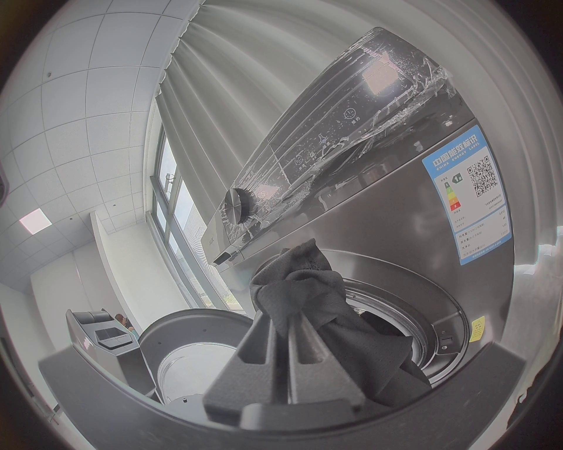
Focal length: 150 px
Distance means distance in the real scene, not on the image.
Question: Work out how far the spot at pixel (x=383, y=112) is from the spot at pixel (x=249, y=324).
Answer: 18.0 inches

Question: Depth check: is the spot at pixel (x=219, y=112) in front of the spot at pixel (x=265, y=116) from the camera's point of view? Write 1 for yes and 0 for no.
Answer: 0

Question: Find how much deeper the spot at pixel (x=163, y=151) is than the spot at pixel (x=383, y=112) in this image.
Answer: 69.8 inches

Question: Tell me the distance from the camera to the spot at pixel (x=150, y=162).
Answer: 79.2 inches

